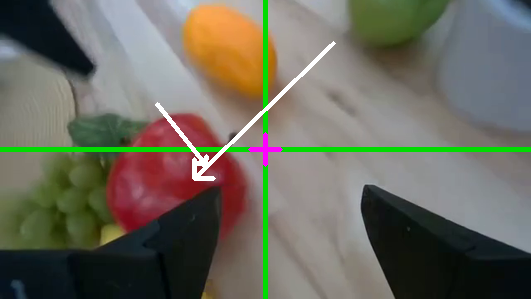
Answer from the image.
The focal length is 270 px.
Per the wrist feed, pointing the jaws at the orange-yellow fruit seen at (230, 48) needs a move up.
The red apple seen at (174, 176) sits 0.135 meters from the camera.
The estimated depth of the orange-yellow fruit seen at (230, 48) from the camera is 0.199 meters.
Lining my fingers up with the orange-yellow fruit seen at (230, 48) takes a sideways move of 0.039 meters to the left.
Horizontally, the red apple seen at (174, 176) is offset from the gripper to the left.
